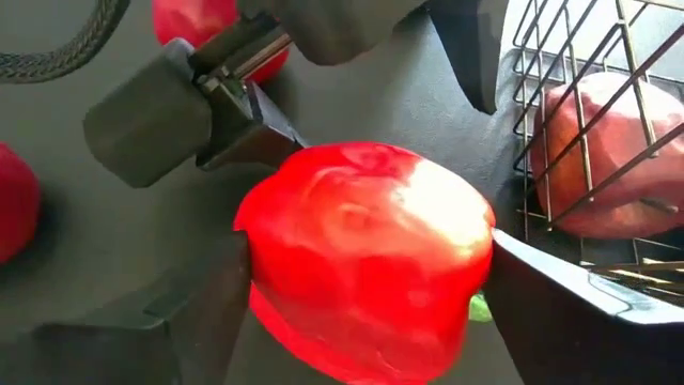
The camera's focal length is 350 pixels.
[INFO] the red bell pepper lateral offset from jaws: 0.2 in to the left
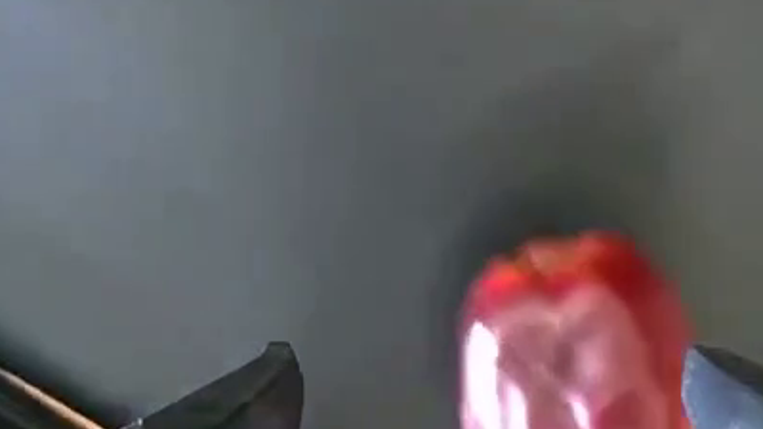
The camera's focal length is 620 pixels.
[INFO] the apple at (578, 420) lateral offset from jaws: 0.9 in to the right
